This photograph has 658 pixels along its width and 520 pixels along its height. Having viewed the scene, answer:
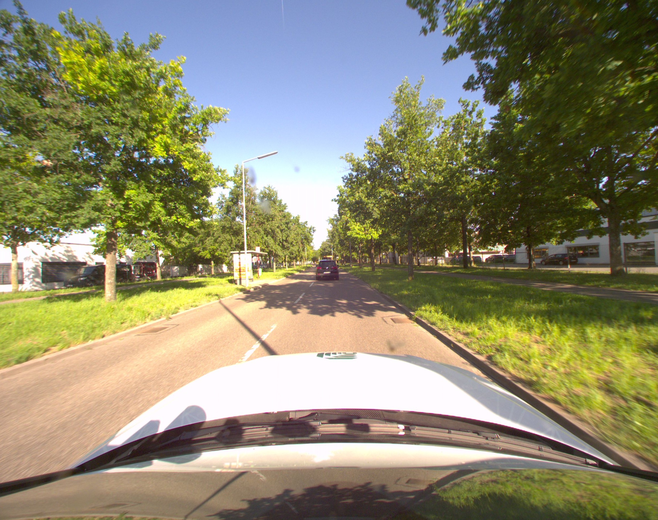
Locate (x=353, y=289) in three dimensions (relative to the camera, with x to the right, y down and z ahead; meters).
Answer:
(1.07, 1.64, 13.37)

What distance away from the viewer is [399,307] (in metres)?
7.91

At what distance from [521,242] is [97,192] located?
85.2ft

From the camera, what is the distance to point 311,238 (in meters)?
57.4

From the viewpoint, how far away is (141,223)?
31.5 feet

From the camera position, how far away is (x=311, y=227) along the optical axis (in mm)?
58524

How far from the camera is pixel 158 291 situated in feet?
46.5

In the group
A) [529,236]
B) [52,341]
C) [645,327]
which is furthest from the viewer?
[529,236]

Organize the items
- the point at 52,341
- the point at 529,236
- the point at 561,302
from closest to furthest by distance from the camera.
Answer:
1. the point at 52,341
2. the point at 561,302
3. the point at 529,236

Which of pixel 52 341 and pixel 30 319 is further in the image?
pixel 30 319

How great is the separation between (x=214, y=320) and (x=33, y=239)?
16.3m

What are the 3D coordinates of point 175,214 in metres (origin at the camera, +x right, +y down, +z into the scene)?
(-7.35, -2.03, 11.43)

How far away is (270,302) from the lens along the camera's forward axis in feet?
31.9

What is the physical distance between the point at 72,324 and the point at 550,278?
1785cm

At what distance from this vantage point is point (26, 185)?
714cm

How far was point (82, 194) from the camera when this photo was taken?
28.2 feet

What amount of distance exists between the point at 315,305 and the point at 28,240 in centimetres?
1819

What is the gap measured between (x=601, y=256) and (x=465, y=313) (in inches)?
1430

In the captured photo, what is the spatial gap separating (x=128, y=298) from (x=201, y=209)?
206 inches

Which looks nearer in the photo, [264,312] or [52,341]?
[52,341]

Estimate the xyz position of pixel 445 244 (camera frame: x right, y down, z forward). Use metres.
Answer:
(16.55, -2.02, 36.46)

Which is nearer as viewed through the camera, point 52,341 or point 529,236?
point 52,341

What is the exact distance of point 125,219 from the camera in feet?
28.6
